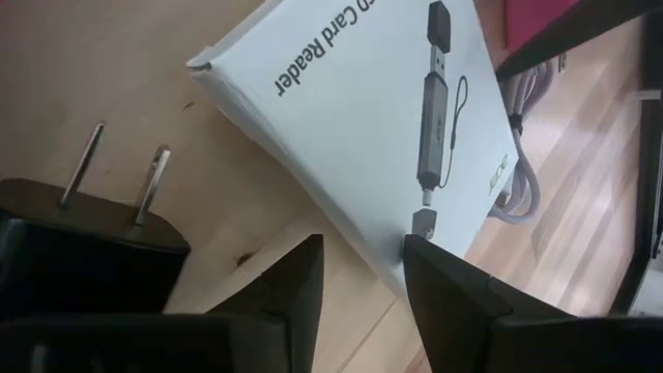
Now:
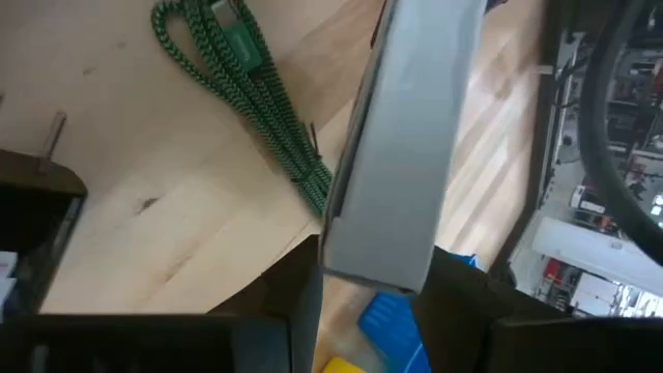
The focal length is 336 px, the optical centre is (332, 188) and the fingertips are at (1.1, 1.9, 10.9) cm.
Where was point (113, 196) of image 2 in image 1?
[207, 249]
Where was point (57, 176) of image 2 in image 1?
[154, 228]
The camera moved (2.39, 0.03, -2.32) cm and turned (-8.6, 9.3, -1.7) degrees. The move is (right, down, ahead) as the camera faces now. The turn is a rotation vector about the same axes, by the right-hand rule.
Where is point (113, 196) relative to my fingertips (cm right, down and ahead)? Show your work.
Same point in image 1: (207, 249)
Lens distortion: small
Corrected for the turn = (207, 249) rotated by (8.6, -9.3, 1.7) degrees = (142, 196)
Parallax in x = 142 − 113 = 29 px
Pixels from centre = 142 − 332 = -190 px
Depth = (focal length × move right − pixels from centre × move ahead) / parallax = (336 × 2.39 − (-190) × (-2.32)) / 29 = (803.04 − 440.8) / 29 = 362.24 / 29 = 12.5 cm
Right of the camera = (x − centre x) × depth / focal length = (113 − 332) × 12.5 / 336 = -8.1 cm
Down from the camera = (y − centre y) × depth / focal length = (196 − 188) × 12.5 / 336 = 0.3 cm
Offset = (right, down, depth) − fingertips = (-8.1, 0.3, 12.5) − (1.1, 1.9, 10.9) = (-9.2, -1.6, 1.6) cm
Is that point where the fingertips would close? no
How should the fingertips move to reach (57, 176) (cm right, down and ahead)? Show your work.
Same point in image 1: (154, 228)
Lens distortion: small, but there's too little parallax to triangulate reliably
Depth ≈ 9.5 cm
Right of the camera = (x − centre x) × depth / focal length = (57 − 332) × 9.5 / 336 = -7.8 cm
Down from the camera = (y − centre y) × depth / focal length = (176 − 188) × 9.5 / 336 = -0.3 cm
Offset = (right, down, depth) − fingertips = (-7.8, -0.3, 9.5) − (1.1, 1.9, 10.9) = (-8.9, -2.2, -1.4) cm
Is that point where the fingertips would close? no
